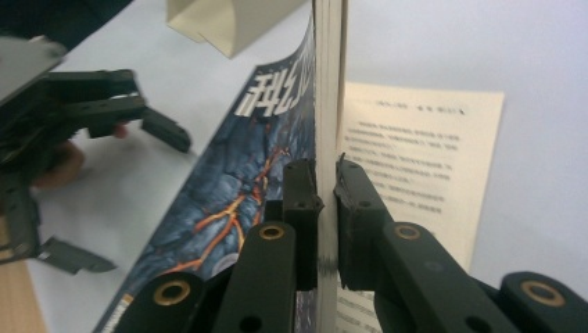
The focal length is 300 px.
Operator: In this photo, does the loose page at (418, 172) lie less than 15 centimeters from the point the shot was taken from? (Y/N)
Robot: N.
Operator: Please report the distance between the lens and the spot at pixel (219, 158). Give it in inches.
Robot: 9.4 inches.
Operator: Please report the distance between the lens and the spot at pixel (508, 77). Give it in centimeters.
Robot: 19.3 centimeters.
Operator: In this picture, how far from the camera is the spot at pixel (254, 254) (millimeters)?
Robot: 64 millimeters.
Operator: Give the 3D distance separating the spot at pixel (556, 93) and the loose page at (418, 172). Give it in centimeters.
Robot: 9.3 centimeters.
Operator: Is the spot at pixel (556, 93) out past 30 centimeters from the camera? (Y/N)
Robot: N.
